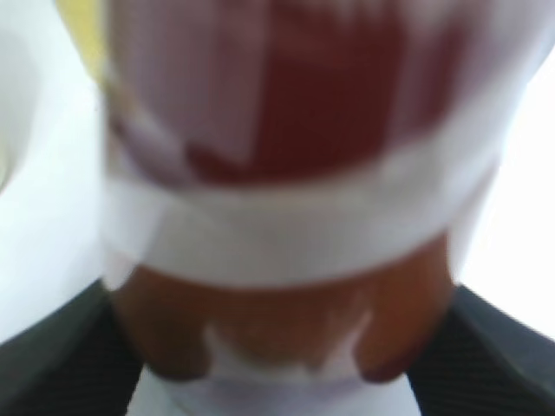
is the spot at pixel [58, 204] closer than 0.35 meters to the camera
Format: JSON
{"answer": true}
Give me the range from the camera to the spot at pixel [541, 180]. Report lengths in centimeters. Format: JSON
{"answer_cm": 16.6}
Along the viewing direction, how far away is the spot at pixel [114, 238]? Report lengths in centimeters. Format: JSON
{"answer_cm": 14.0}
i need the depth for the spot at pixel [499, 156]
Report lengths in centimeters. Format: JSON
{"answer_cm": 17.1}
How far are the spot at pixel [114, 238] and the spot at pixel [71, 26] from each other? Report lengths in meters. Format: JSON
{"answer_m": 0.076}
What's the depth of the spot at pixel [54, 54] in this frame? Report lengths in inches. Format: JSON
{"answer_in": 7.3}
